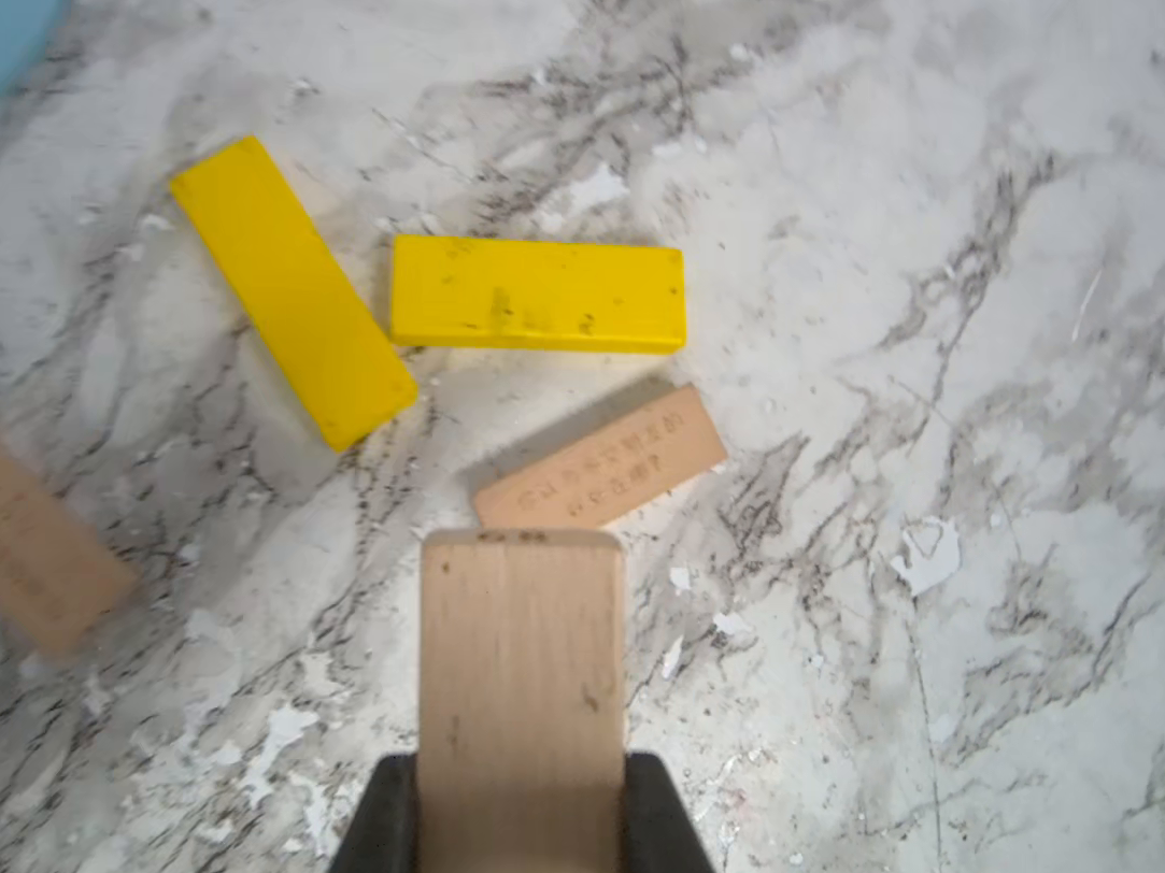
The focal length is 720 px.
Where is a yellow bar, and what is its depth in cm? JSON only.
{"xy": [353, 383], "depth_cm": 20.9}
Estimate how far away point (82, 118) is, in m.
0.23
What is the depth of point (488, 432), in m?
0.23
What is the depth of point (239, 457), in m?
0.22
